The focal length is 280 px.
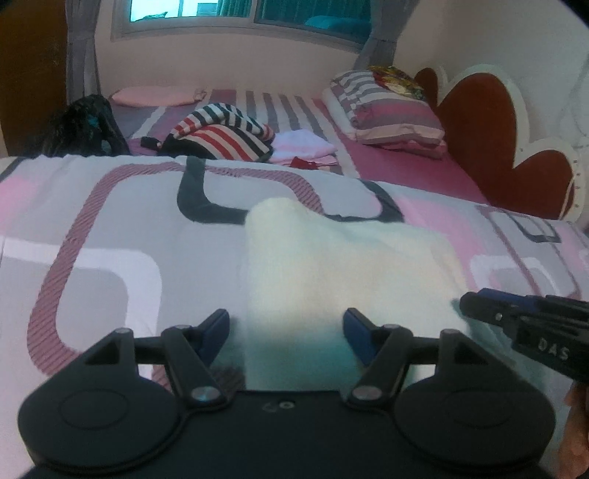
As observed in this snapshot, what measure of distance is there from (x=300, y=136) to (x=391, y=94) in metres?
0.561

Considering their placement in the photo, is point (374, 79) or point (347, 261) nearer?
point (347, 261)

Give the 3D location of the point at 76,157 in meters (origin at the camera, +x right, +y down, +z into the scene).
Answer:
(-0.296, -0.130, 0.280)

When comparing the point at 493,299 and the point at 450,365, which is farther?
the point at 493,299

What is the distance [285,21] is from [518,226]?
1679mm

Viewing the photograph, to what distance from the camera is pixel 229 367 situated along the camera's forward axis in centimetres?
15.3

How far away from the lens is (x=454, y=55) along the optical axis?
1162mm

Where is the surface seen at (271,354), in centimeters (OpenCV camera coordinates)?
(-1.0, 5.9, 14.7)

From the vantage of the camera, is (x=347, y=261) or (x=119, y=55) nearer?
(x=347, y=261)

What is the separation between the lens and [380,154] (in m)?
1.106

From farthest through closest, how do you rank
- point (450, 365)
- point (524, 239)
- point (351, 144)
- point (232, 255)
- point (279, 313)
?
point (351, 144), point (524, 239), point (232, 255), point (279, 313), point (450, 365)

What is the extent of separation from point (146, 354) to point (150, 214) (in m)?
0.178

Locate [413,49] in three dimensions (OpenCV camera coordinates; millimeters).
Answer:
(851, -1370, 1354)

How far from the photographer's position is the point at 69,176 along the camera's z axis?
0.818 ft

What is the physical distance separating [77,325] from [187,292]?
0.291ft

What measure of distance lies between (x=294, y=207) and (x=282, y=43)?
5.461 ft

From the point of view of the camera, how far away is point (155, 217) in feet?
0.754

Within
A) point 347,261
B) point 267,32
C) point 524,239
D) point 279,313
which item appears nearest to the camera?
point 279,313

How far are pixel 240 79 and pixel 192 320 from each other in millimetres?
1708

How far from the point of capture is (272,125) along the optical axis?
1.119 metres

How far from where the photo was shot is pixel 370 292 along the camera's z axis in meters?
0.180

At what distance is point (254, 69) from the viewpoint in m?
1.414

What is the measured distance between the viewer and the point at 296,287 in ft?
0.548
